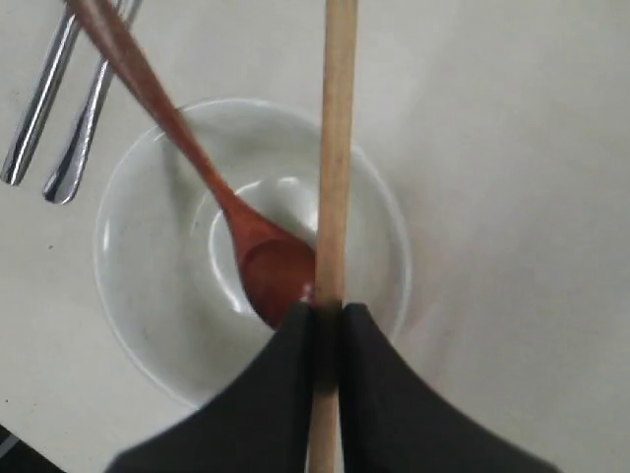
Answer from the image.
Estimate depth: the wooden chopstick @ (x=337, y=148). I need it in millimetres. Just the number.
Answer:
106
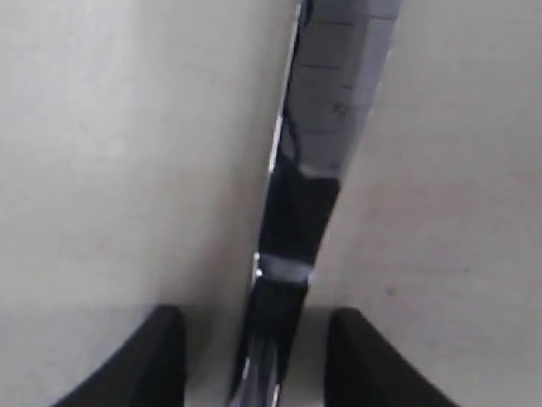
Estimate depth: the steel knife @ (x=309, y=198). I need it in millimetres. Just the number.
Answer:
113
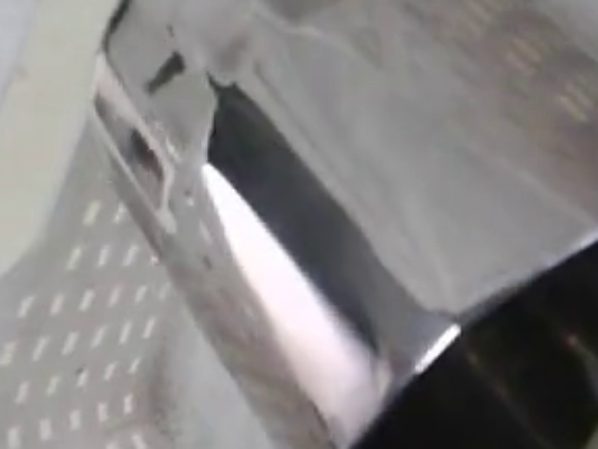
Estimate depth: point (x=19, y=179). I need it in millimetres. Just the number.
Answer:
230
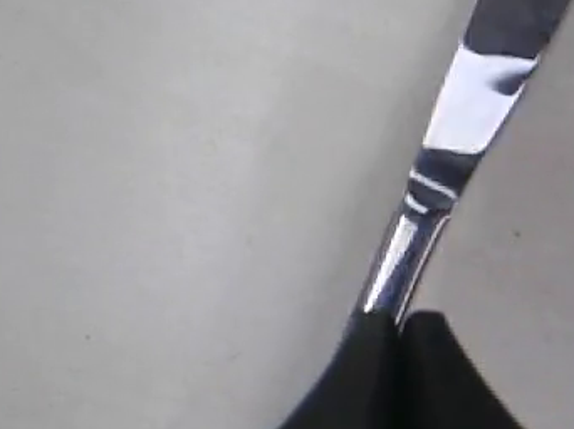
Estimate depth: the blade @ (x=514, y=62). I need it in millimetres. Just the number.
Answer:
152
